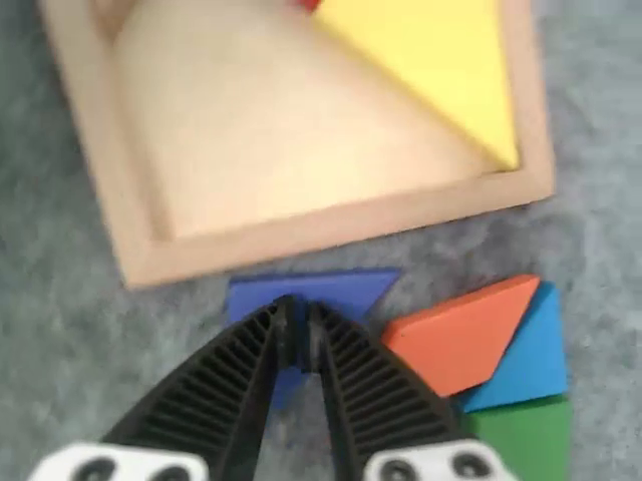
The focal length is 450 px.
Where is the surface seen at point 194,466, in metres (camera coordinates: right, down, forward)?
(-0.021, 0.035, 0.070)

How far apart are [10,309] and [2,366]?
0.051 feet

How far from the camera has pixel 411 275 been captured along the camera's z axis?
0.451 feet

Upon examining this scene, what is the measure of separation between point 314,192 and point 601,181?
9.4 centimetres

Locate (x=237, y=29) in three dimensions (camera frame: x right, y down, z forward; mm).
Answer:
(-24, -54, 117)

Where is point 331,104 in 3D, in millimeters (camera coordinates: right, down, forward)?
(0, -37, 124)

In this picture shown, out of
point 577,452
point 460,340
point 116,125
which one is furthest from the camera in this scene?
point 577,452

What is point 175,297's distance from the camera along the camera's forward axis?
124 millimetres

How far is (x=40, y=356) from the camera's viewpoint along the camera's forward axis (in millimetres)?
119

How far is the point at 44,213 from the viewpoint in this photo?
4.52 inches

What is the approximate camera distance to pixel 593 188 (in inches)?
5.72

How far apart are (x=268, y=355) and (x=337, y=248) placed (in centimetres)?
4.0

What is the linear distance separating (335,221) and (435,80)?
0.046m

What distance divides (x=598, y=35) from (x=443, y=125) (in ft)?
0.196

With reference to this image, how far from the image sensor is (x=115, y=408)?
0.124 meters

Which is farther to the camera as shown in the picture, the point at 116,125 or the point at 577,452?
the point at 577,452

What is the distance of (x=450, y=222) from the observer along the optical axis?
13.7cm

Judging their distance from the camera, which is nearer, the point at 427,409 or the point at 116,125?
the point at 427,409

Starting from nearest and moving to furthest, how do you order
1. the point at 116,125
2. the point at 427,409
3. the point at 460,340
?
the point at 427,409
the point at 116,125
the point at 460,340

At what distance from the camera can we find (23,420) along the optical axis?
0.120 m

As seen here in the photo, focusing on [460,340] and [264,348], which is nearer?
[264,348]

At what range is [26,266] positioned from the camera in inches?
4.54

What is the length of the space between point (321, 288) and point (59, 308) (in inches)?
2.71
